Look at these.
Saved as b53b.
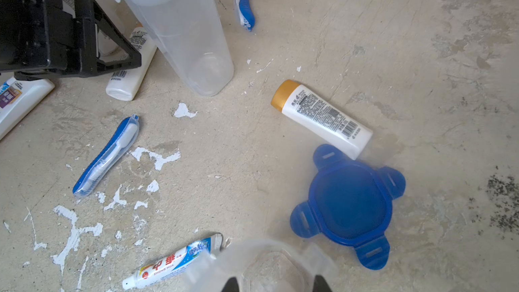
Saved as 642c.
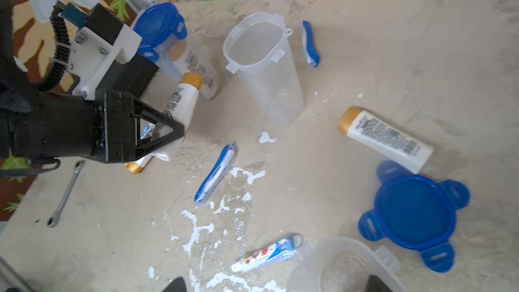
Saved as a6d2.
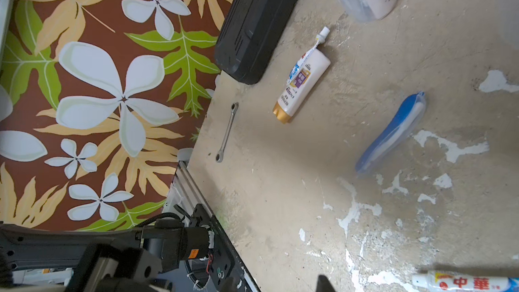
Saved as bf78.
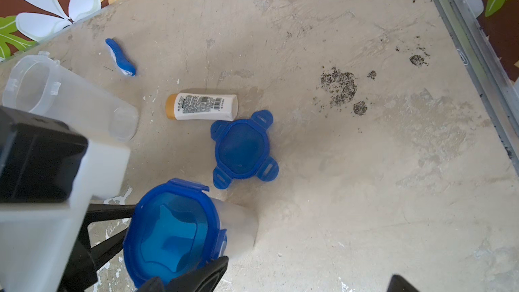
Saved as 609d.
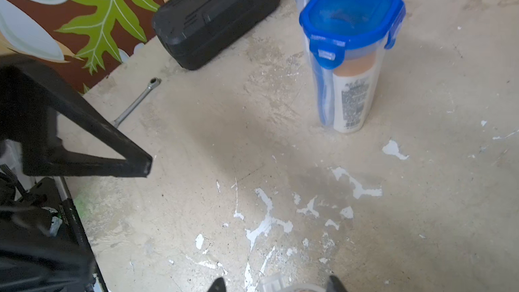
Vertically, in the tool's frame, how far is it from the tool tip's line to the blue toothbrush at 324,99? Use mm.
28 mm up

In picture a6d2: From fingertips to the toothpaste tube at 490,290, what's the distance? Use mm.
202 mm

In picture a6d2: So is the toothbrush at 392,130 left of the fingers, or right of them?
Right

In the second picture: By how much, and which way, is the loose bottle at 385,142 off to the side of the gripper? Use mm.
143 mm right

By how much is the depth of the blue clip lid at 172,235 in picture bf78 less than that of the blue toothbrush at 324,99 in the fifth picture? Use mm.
86 mm

